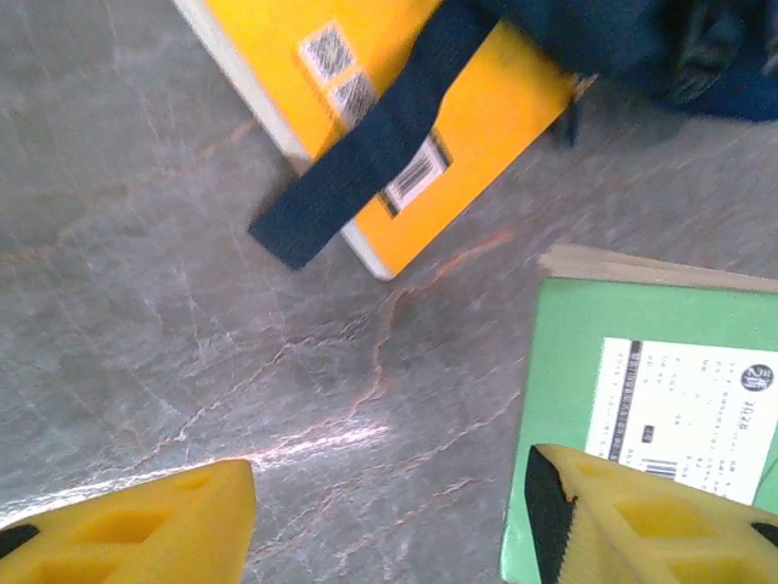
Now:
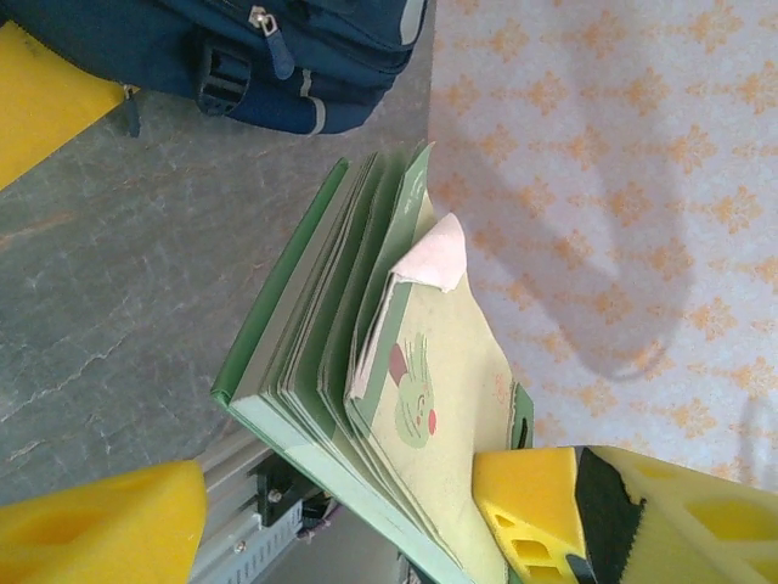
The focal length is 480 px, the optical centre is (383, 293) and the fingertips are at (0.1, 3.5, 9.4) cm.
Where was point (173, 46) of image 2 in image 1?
[660, 12]
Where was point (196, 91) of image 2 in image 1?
[672, 69]
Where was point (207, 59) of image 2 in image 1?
[694, 21]
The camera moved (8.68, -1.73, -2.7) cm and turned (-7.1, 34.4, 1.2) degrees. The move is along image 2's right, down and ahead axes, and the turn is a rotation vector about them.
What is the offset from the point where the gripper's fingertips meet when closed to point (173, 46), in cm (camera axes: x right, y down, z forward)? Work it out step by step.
Same point in image 1: (660, 12)
Lens distortion: small
Corrected for the turn = (660, 12) rotated by (7.1, -34.4, -1.2) degrees = (348, -31)
Shift in x = 348 - 173 = 175 px
Pixels from centre = 348 - 383 = -35 px
Depth = (focal length × move right - pixels from centre × move ahead) / shift = (480 × 8.68 - (-35) × (-2.7)) / 175 = (4166.4 - 94.5) / 175 = 4071.9 / 175 = 23.3 cm
Right of the camera ≈ -10.3 cm
Down from the camera ≈ -12.1 cm
From the fingertips = (right, down, depth) - fingertips = (-10.3, -12.1, 23.3) - (0.1, 3.5, 9.4) = (-10.4, -15.6, 13.9) cm
Is that point where the fingertips would close? no
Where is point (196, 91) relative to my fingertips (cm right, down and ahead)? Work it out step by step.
Same point in image 1: (672, 69)
Lens distortion: small
Corrected for the turn = (672, 69) rotated by (7.1, -34.4, -1.2) degrees = (357, 28)
Shift in x = 357 - 196 = 161 px
Pixels from centre = 357 - 383 = -26 px
Depth = (focal length × move right - pixels from centre × move ahead) / shift = (480 × 8.68 - (-26) × (-2.7)) / 161 = (4166.4 - 70.2) / 161 = 4096.2 / 161 = 25.4 cm
Right of the camera = (x - centre x) × depth / focal length = (196 - 383) × 25.4 / 480 = -9.9 cm
Down from the camera = (y - centre y) × depth / focal length = (91 - 293) × 25.4 / 480 = -10.7 cm
From the fingertips = (right, down, depth) - fingertips = (-9.9, -10.7, 25.4) - (0.1, 3.5, 9.4) = (-10.0, -14.2, 16.0) cm
Is that point where the fingertips would close? no
